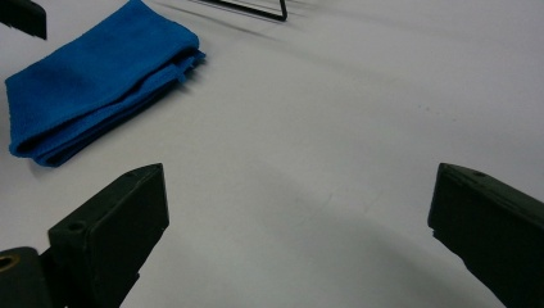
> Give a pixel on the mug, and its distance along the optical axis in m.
This image doesn't seem to have a mug in it.
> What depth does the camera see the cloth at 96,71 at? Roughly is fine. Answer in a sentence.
The camera sees the cloth at 96,71 at a depth of 0.25 m.
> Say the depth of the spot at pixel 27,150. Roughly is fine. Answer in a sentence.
Along the camera's viewing axis, the spot at pixel 27,150 is 0.20 m out.
